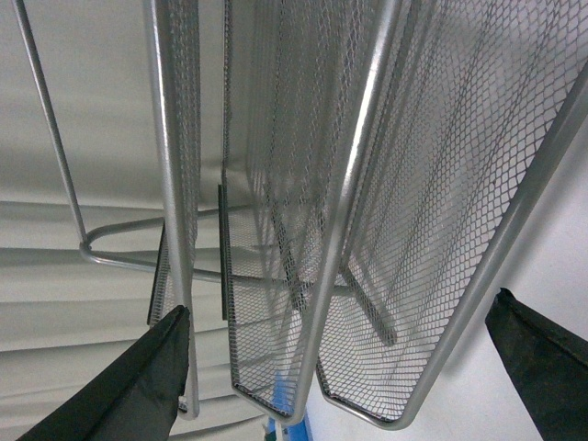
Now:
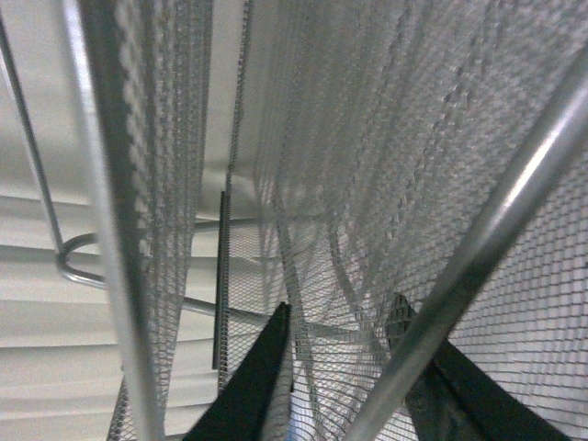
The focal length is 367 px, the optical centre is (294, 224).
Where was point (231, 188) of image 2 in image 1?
[226, 182]
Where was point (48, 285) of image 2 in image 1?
[67, 285]
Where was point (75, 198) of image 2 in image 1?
[89, 202]
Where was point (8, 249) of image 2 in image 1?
[31, 254]
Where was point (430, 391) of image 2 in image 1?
on the gripper
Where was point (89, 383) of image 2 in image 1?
hidden
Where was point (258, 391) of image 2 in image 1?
on the gripper
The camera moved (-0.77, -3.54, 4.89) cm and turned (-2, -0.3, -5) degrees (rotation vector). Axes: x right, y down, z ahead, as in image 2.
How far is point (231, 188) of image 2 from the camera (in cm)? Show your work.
In image 1: (226, 182)
Lens distortion: small
Without the rotation = (226, 182) rotated by (2, 0.3, 5) degrees = (232, 163)
Disparity in y = 163 - 188 = -25 px
Pixels from centre = 163 - 224 = -61 px
Depth = (focal length * move down - pixels from centre * move ahead) / disparity = (367 * (-3.54) - (-61) * 4.89) / (-25) = (-1299.18 - (-298.29)) / (-25) = -1000.89 / (-25) = 40.0 cm
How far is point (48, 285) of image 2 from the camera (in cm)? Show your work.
In image 1: (67, 285)
Lens distortion: small
Without the rotation = (67, 285) rotated by (2, 0.3, 5) degrees = (67, 252)
Disparity in y = 252 - 285 = -33 px
Pixels from centre = 252 - 224 = 28 px
Depth = (focal length * move down - pixels from centre * move ahead) / disparity = (367 * (-3.54) - 28 * 4.89) / (-33) = (-1299.18 - 136.92) / (-33) = -1436.1 / (-33) = 43.5 cm
